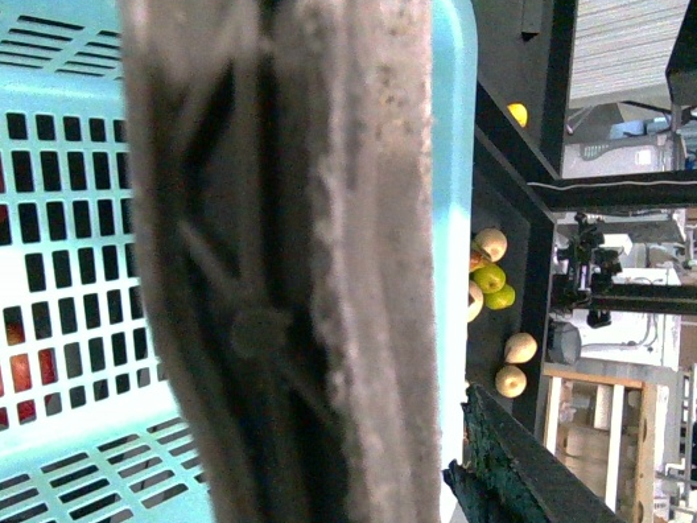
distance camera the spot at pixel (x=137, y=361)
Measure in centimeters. The depth is 33.7 cm.
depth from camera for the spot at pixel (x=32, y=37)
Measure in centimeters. The spot at pixel (x=32, y=37) sits about 22.0 cm away.
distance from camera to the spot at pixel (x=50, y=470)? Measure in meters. Estimated at 0.298 m.
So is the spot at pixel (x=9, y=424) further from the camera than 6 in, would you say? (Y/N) Y
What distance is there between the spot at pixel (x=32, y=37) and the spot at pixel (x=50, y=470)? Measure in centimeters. Roughly 23.0 cm in a straight line.
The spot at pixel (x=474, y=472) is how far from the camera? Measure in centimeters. 9.0 cm, roughly.
